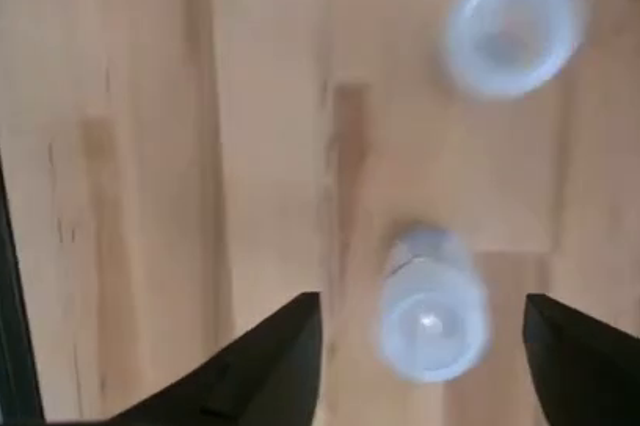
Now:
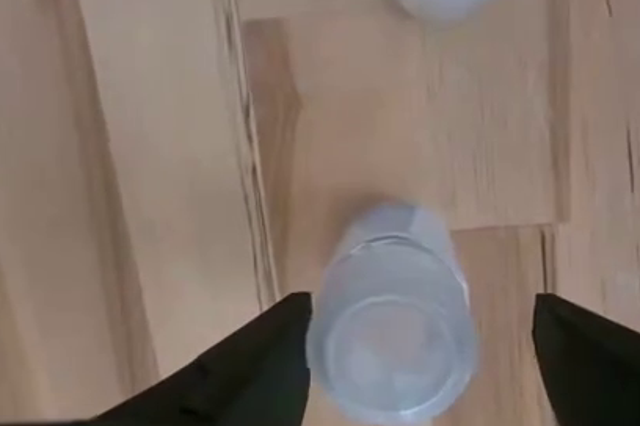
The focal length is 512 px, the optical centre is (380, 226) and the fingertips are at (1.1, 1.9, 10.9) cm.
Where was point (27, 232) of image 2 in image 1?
[152, 225]
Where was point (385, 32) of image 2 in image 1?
[438, 102]
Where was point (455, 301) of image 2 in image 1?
[473, 303]
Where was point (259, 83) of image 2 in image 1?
[341, 133]
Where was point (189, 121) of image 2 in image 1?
[285, 153]
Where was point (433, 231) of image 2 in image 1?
[460, 251]
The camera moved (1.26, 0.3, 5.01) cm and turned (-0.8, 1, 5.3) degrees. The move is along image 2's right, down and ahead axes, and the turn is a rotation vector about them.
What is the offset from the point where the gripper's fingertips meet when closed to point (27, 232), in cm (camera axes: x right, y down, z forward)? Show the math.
Match in image 1: (152, 225)
Lens distortion: small
Corrected for the turn = (152, 225) rotated by (0.8, -1, -5.3) degrees = (142, 239)
Disparity in x = 142 - 27 = 115 px
Pixels from centre = 142 - 380 = -238 px
Depth = (focal length * move right - pixels from centre * move ahead) / disparity = (512 * 1.26 - (-238) * 5.01) / 115 = (645.12 - (-1192.38)) / 115 = 1837.5 / 115 = 16.0 cm
Right of the camera: about -11.2 cm
Down from the camera: about 0.2 cm
Offset = (right, down, depth) - fingertips = (-11.2, 0.2, 16.0) - (1.1, 1.9, 10.9) = (-12.3, -1.7, 5.1) cm
Is that point where the fingertips would close? no
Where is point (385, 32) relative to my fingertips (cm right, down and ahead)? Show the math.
Match in image 1: (438, 102)
Lens distortion: small
Corrected for the turn = (438, 102) rotated by (0.8, -1, -5.3) degrees = (417, 90)
Disparity in y = 90 - 32 = 58 px
Pixels from centre = 90 - 226 = -136 px
Depth = (focal length * move down - pixels from centre * move ahead) / disparity = (512 * 0.3 - (-136) * 5.01) / 58 = (153.6 - (-681.36)) / 58 = 834.96 / 58 = 14.4 cm
Right of the camera = (x - centre x) * depth / focal length = (385 - 380) * 14.4 / 512 = 0.1 cm
Down from the camera = (y - centre y) * depth / focal length = (32 - 226) * 14.4 / 512 = -5.5 cm
Offset = (right, down, depth) - fingertips = (0.1, -5.5, 14.4) - (1.1, 1.9, 10.9) = (-1.0, -7.4, 3.5) cm
Is that point where the fingertips would close? no
